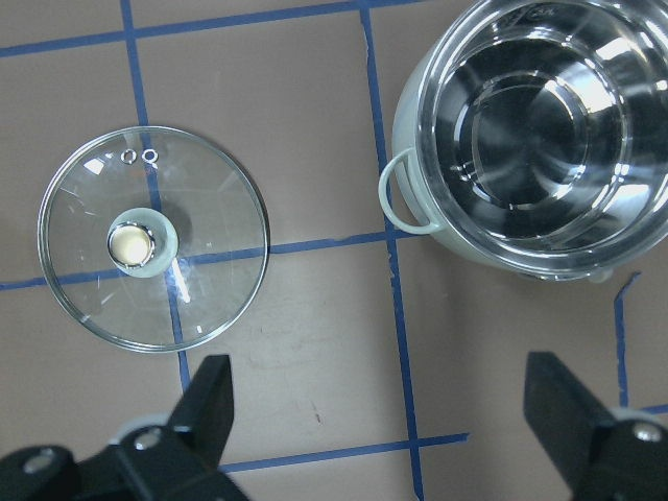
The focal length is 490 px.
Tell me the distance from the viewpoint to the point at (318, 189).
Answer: around 0.512m
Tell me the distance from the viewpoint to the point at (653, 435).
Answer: around 0.096m
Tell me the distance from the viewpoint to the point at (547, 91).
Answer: around 0.465m
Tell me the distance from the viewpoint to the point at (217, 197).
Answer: around 0.510m
